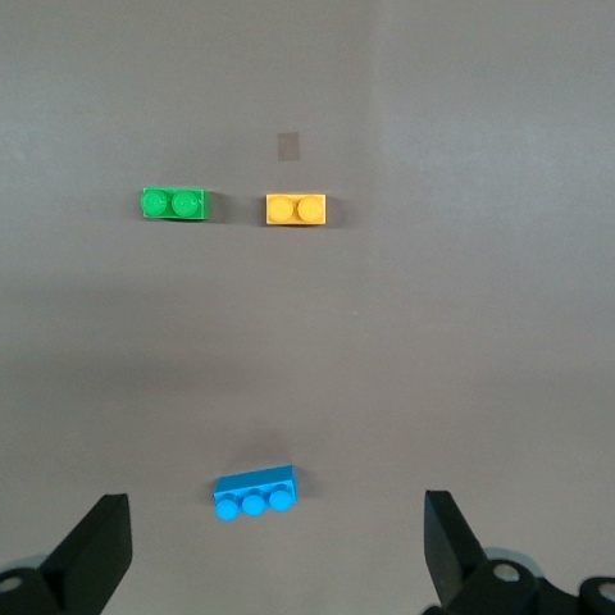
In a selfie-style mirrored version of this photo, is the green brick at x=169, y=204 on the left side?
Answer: No
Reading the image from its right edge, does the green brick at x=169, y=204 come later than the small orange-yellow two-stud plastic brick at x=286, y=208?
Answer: Yes
